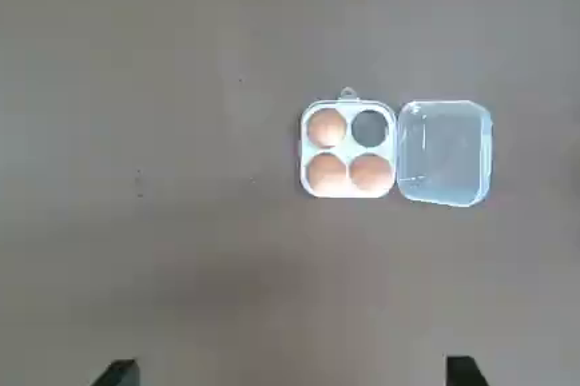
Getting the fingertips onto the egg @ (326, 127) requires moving 7 mm right, 64 mm up and 401 mm forward.
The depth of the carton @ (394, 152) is 556 mm.
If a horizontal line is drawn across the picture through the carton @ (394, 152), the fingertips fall below it.
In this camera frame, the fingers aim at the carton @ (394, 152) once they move up.
